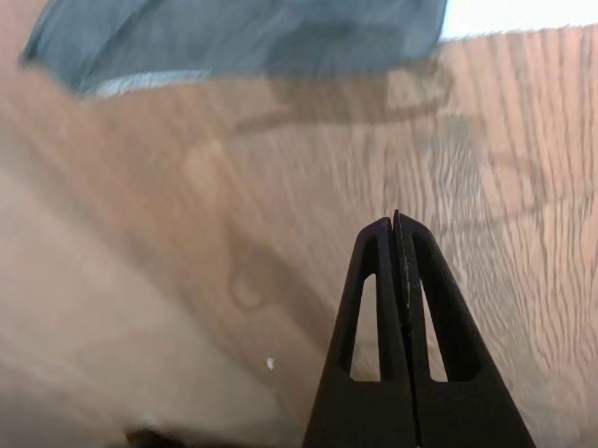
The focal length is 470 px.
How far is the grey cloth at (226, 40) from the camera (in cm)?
23.7
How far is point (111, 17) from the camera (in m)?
0.230
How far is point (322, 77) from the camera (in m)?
0.255
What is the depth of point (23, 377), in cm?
44.2
